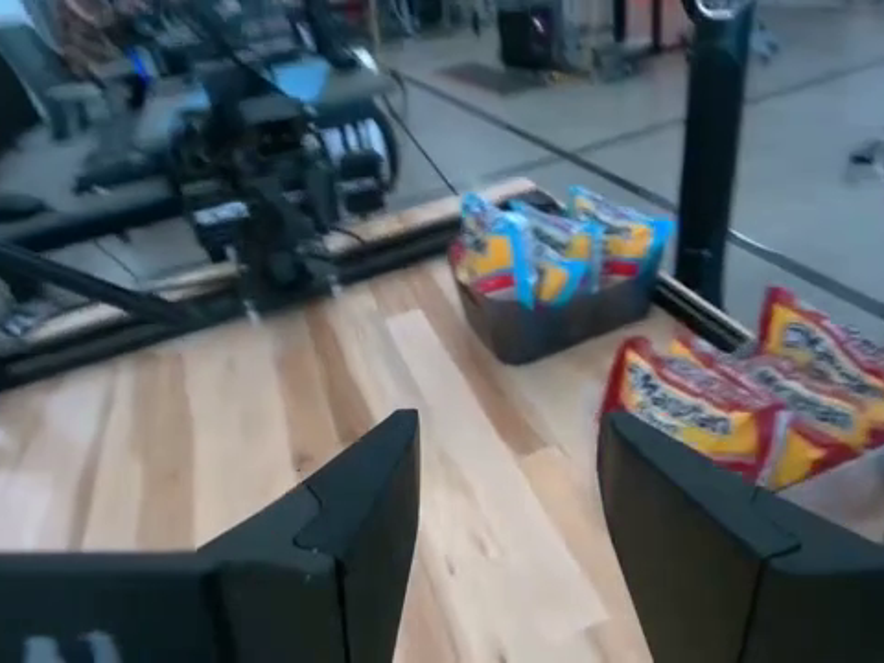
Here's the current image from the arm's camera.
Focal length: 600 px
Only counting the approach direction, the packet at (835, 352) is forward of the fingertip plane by 28.8 cm.
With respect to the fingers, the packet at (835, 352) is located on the right.
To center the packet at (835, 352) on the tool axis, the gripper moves 25.4 cm to the right and 10.1 cm down.
